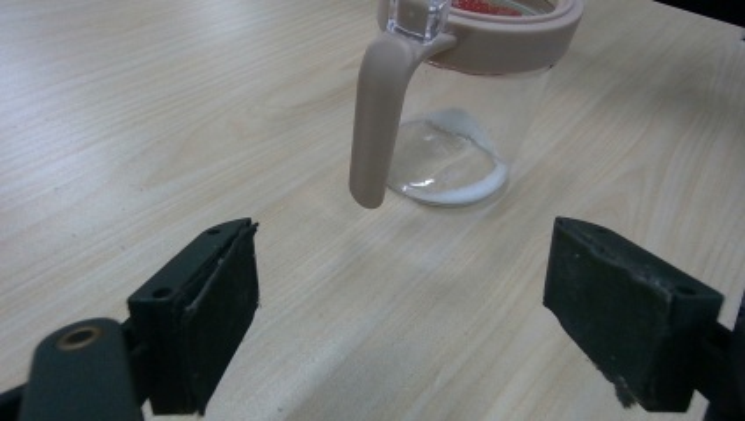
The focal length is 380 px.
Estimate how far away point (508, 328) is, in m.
0.158
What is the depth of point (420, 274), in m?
0.173
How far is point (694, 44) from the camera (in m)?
0.355
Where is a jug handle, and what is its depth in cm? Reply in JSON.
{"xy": [396, 55], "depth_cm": 12.4}
